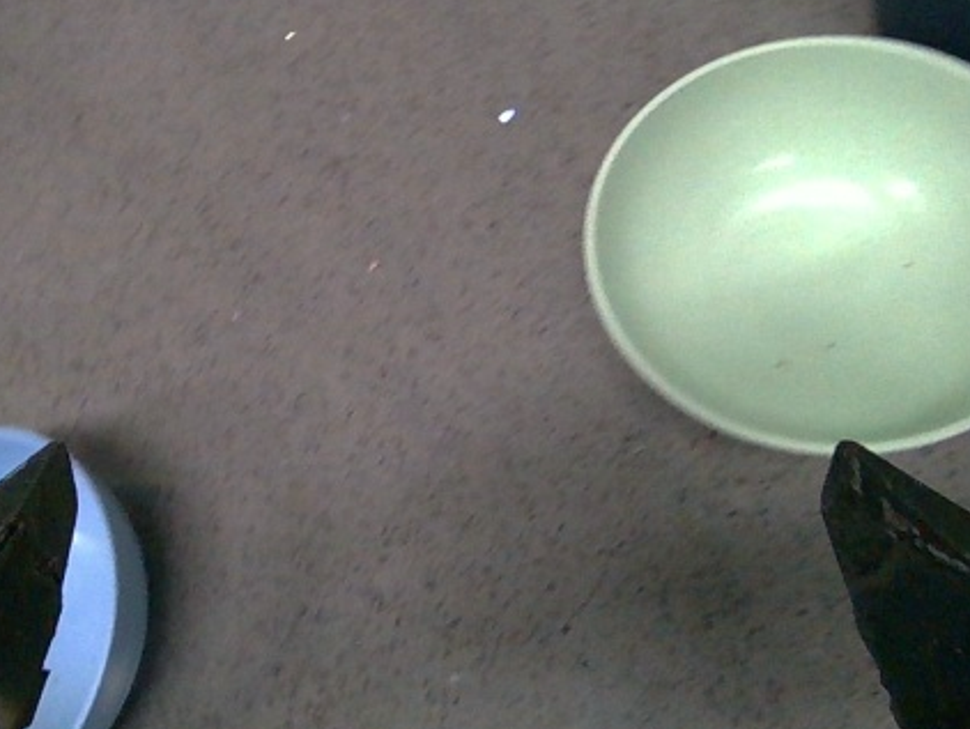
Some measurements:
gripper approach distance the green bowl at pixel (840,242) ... 7.5 inches.
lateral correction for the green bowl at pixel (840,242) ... Right.
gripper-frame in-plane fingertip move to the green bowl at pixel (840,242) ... 6.0 inches right, then 3.1 inches down.
